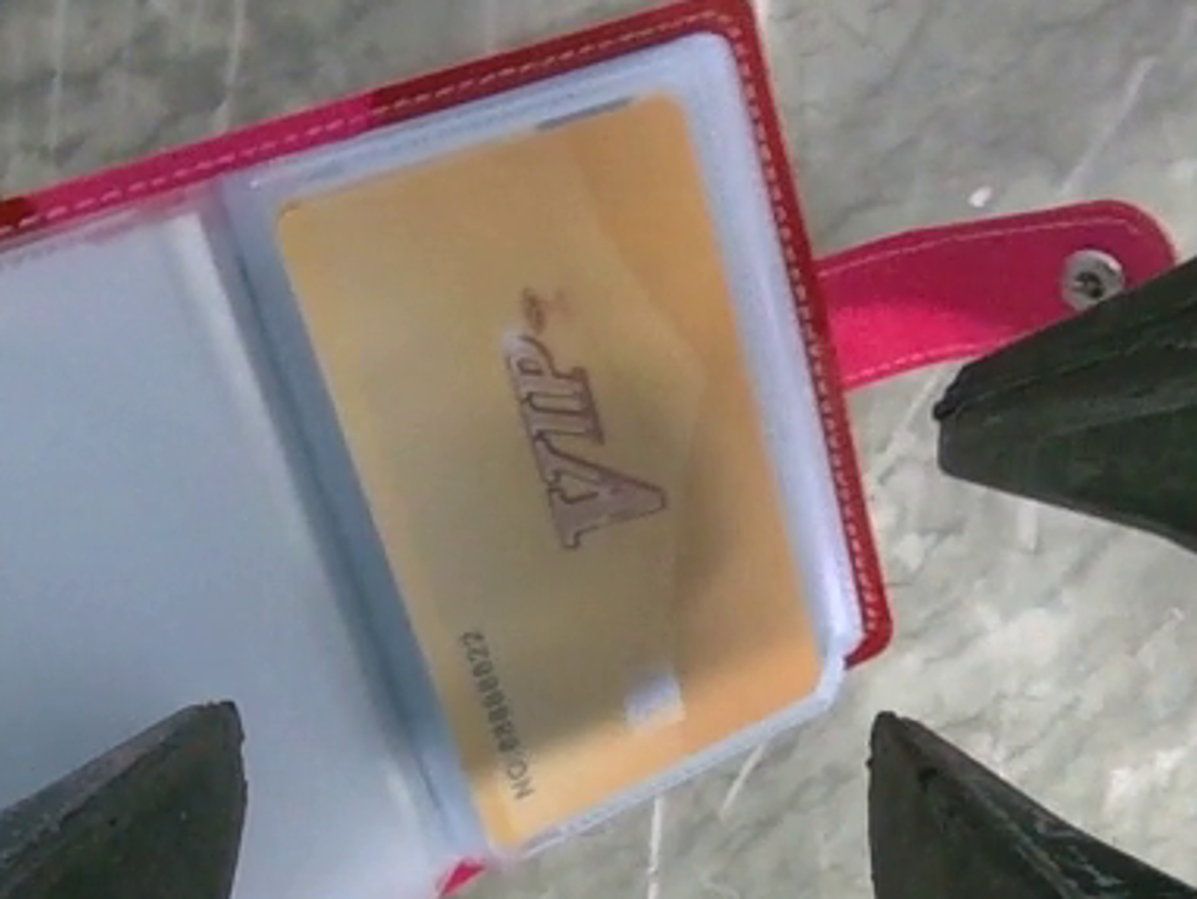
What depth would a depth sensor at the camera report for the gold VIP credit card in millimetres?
Around 164 mm
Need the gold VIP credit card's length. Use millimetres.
Around 85 mm
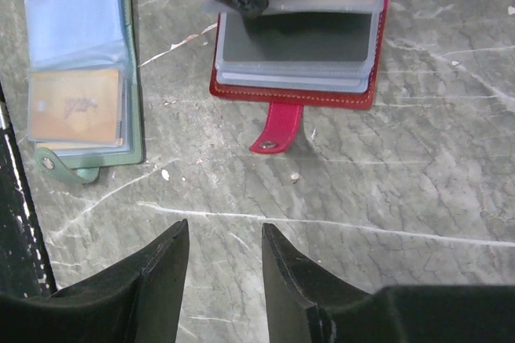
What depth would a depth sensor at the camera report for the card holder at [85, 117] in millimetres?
Around 262 mm
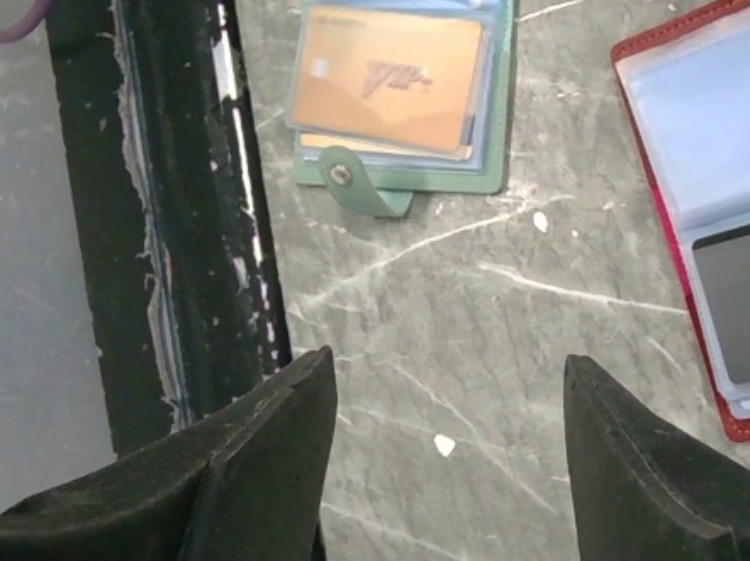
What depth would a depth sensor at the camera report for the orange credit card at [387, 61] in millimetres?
Around 318 mm
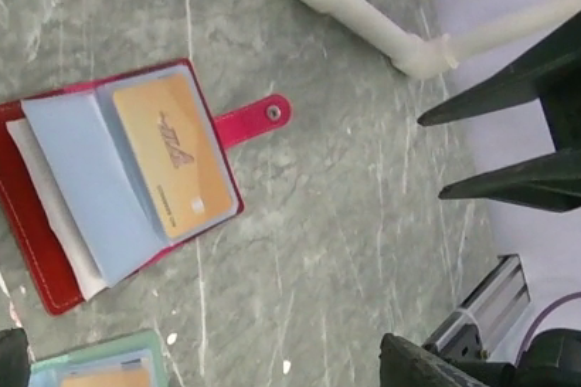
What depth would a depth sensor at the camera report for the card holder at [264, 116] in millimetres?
Around 398 mm
